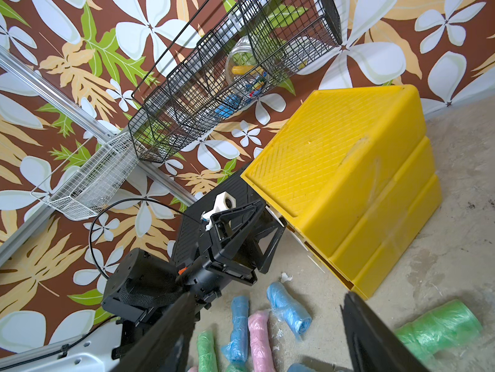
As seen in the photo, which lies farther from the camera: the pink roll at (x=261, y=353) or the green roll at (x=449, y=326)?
pink roll
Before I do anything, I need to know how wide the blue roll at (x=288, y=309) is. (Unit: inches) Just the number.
1.8
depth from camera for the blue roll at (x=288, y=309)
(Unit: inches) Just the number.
14.8
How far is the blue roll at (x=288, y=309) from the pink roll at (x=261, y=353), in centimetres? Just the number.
8.3
